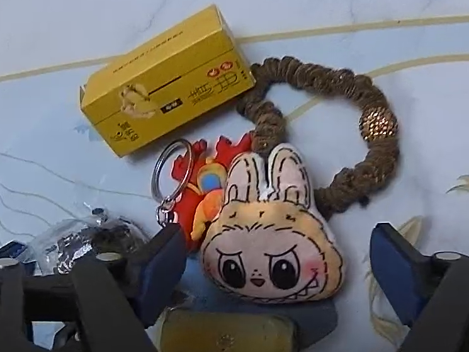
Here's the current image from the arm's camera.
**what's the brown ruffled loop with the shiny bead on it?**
it looks like a hair tie or scrunchie.

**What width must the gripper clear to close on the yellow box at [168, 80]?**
1.5 inches

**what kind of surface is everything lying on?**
a pale patterned surface with gold lines

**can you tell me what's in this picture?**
a gripper is over a pale patterned surface with a bunny-eared plush face, a red keychain, a yellow box, a brown hair tie and a few other small items.

